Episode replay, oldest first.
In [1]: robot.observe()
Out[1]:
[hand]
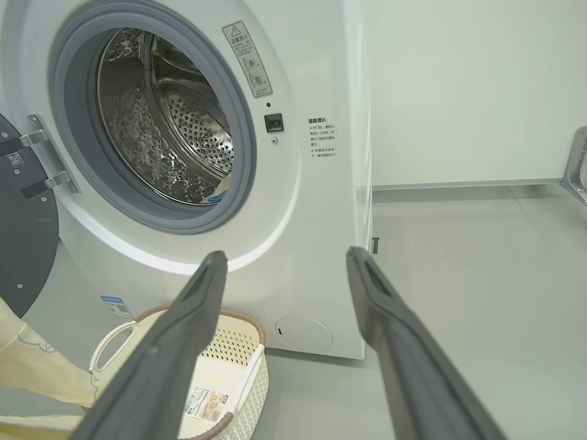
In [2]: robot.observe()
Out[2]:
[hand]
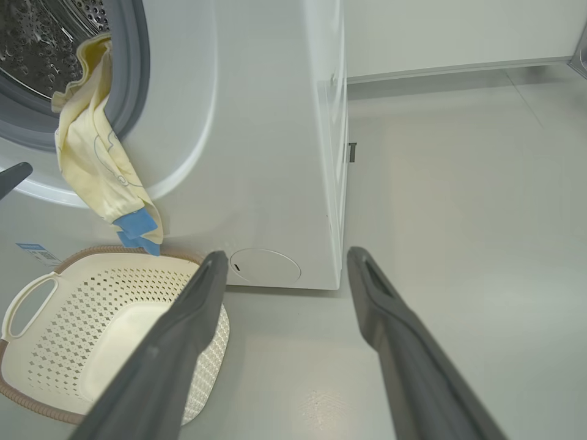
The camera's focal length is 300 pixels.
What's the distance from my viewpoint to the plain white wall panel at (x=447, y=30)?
about 71.9 centimetres
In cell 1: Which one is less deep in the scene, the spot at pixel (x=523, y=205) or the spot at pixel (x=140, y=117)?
the spot at pixel (x=140, y=117)
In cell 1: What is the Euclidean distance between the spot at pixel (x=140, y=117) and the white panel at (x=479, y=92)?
about 85.8 centimetres
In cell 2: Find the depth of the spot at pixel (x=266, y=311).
about 50.4 centimetres
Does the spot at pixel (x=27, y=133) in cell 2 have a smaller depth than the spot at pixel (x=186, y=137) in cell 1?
yep
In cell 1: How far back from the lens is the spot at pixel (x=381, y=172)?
about 98.8 centimetres
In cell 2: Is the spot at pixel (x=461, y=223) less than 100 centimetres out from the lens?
yep
